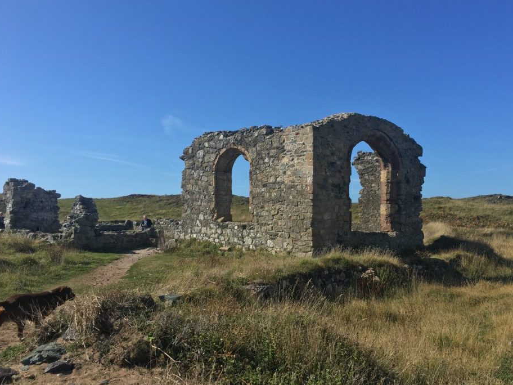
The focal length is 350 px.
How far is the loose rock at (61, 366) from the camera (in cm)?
399.2
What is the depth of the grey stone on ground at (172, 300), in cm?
556.2
